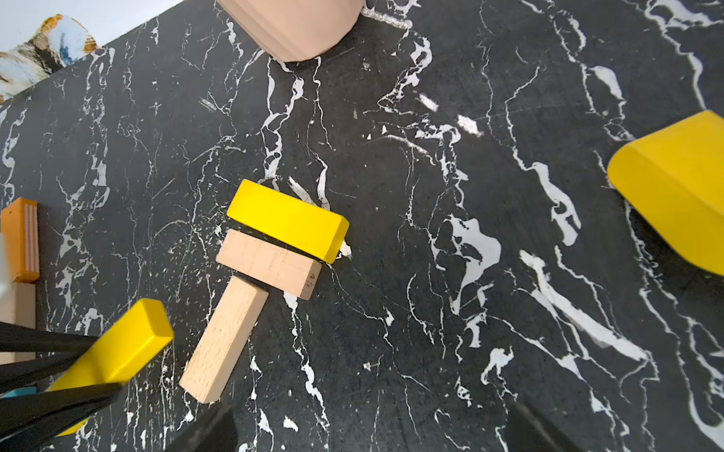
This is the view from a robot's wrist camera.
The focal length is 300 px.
camera range to the yellow shovel at pixel (x=710, y=194):
0.138 m.
point-to-point distance the point at (x=322, y=330)–the orange block at pixel (x=22, y=238):
0.324 m.
direct distance the point at (x=397, y=187)–the yellow shovel at pixel (x=710, y=194):
0.159 m.
deeper of the point at (x=252, y=424) and the orange block at pixel (x=22, y=238):
The orange block at pixel (x=22, y=238).
Euclidean the point at (x=188, y=407)–the point at (x=684, y=3):
0.413 m.
which nearer the point at (x=53, y=61) vs the point at (x=273, y=429):
The point at (x=273, y=429).
sensor-to-point at (x=684, y=3) distance:
0.194 m.
depth of the point at (x=397, y=187):
0.214 m.
